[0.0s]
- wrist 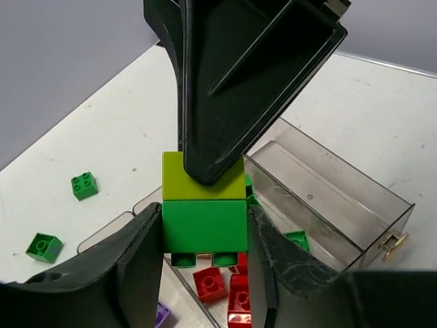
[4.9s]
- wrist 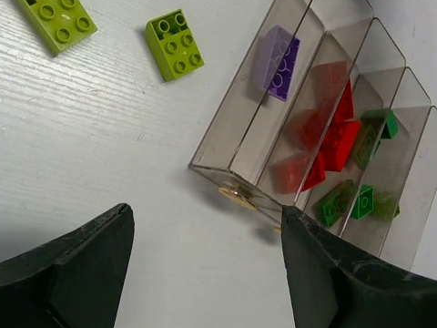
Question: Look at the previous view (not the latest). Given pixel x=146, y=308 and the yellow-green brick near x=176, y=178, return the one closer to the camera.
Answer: pixel x=146, y=308

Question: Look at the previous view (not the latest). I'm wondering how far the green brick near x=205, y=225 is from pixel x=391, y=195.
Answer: about 33.2 cm

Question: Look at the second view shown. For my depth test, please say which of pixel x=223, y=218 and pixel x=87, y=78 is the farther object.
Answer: pixel x=223, y=218

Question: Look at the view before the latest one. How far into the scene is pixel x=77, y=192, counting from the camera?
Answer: about 53.0 cm

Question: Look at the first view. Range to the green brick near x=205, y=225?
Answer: about 13.2 cm

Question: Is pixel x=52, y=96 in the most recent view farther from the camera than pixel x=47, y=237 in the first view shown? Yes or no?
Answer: no

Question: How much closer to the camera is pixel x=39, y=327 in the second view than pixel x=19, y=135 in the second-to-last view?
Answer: 54.6 cm

